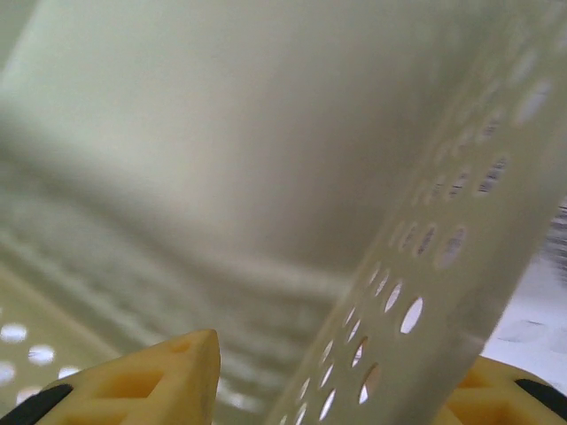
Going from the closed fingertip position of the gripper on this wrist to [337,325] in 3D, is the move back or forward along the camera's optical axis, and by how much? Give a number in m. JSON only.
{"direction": "forward", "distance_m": 0.034}

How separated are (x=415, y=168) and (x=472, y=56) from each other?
4.7 cm

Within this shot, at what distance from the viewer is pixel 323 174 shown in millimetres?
142

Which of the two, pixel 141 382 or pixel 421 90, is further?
pixel 421 90

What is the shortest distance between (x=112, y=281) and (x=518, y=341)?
0.165 metres

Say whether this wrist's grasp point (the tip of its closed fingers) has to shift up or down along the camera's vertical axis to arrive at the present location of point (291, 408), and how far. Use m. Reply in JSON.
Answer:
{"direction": "down", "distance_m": 0.038}

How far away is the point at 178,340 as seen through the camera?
0.083 metres

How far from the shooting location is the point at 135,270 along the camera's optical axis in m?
0.153

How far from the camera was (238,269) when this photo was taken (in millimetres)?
146

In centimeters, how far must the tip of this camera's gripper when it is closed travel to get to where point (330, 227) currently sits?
5.9

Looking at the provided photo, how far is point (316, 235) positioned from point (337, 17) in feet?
0.296

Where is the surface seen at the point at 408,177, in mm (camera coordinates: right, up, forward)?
(48, 14, 135)

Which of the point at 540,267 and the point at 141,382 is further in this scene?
the point at 540,267

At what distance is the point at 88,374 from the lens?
2.67 inches

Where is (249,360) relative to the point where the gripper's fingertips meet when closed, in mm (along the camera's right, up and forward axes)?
(-16, -26, 49)

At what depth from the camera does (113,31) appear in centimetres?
15.7

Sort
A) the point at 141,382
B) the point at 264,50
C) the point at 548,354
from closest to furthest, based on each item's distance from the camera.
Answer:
the point at 141,382
the point at 548,354
the point at 264,50

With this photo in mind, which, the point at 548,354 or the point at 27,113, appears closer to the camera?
the point at 548,354

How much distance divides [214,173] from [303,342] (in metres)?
0.079

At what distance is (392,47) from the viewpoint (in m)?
0.138

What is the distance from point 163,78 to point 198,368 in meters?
0.128

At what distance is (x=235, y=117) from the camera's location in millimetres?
148

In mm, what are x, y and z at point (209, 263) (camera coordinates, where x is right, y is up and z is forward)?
(-33, -22, 149)

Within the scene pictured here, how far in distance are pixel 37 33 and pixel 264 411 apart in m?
0.202

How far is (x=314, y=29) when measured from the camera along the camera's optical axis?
0.143 metres

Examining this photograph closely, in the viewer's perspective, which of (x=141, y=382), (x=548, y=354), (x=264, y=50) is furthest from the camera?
(x=264, y=50)

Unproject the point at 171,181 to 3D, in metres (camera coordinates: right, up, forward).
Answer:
(-0.051, 0.014, 0.152)
